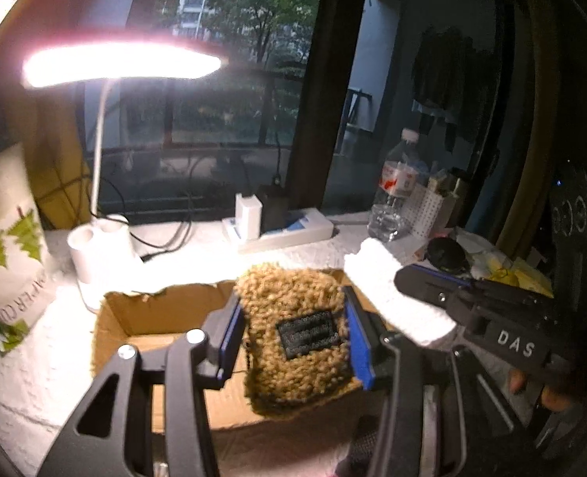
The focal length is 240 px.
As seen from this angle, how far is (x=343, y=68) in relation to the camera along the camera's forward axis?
1.246ft

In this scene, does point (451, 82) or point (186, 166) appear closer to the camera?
point (186, 166)

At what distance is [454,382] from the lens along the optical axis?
0.054 meters

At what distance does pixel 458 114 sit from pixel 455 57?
0.388 m

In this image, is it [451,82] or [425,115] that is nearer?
[451,82]

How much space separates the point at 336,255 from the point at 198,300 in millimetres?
251

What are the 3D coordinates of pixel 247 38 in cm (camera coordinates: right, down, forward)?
(-8.8, -37.8, 33.3)

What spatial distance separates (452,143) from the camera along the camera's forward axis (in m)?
1.252

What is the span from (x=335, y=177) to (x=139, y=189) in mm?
464

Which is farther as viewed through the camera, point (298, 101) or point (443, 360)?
point (298, 101)

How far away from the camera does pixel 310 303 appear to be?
0.099m

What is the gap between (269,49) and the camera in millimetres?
363

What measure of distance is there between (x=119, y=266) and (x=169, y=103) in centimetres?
29.5

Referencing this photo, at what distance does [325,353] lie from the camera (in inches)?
3.57

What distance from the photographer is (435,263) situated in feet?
1.289

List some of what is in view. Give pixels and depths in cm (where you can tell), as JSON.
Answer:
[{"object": "open cardboard box", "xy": [156, 319], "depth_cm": 20.4}, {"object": "towel", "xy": [396, 292], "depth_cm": 15.5}, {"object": "lit desk lamp", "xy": [109, 64]}, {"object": "fuzzy brown pouch", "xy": [294, 355], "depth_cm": 8.8}]

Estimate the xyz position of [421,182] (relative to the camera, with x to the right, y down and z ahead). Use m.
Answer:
(0.278, -0.121, 0.461)

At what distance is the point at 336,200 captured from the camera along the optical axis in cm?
60.4
